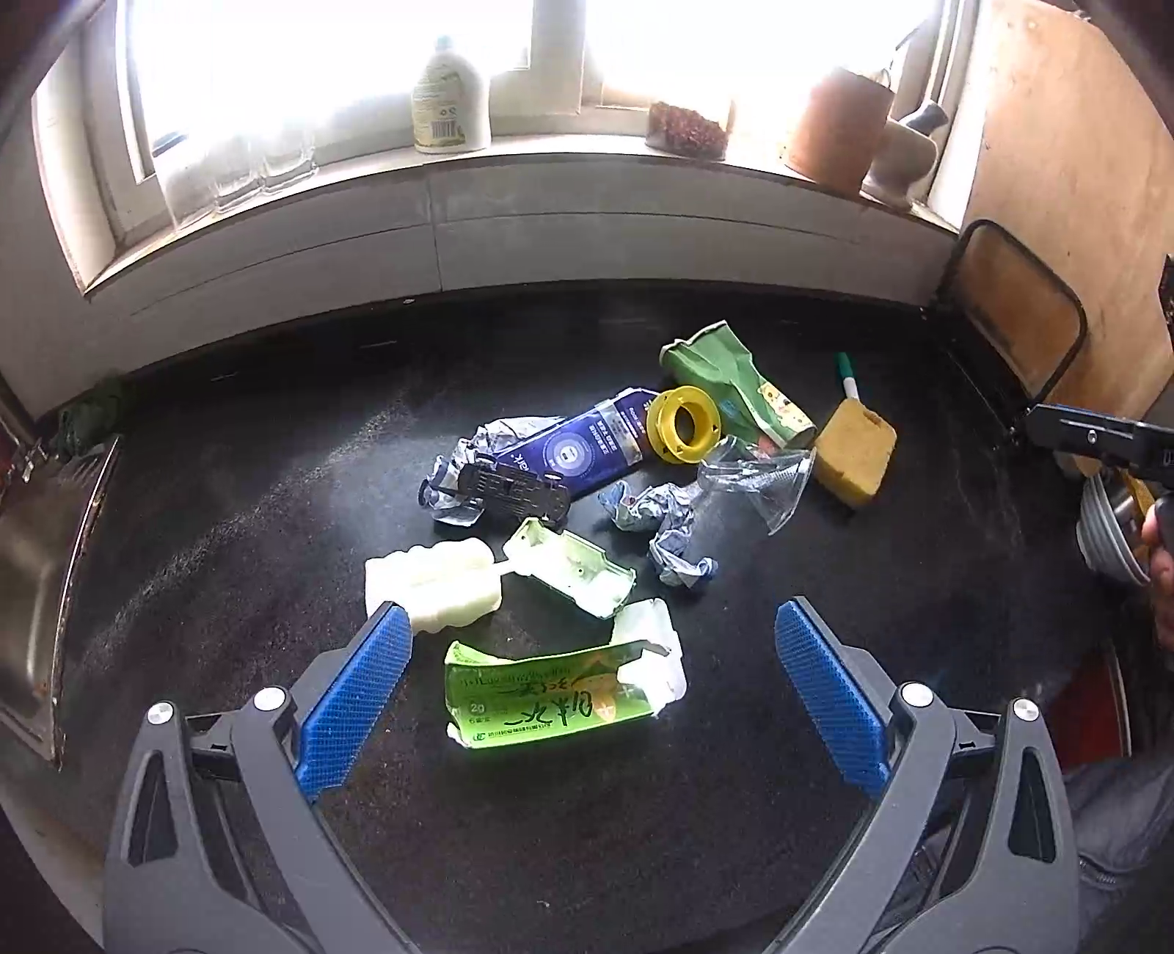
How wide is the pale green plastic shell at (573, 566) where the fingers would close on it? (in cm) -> Around 4 cm across.
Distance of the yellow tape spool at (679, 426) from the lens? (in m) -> It's about 0.33 m away.
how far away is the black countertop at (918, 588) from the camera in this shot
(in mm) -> It's 287 mm away.
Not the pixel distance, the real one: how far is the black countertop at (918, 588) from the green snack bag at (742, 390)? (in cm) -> They're about 22 cm apart.
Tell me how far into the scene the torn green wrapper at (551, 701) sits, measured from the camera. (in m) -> Depth: 0.22 m.
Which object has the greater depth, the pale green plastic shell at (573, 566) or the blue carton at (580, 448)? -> Probably the blue carton.
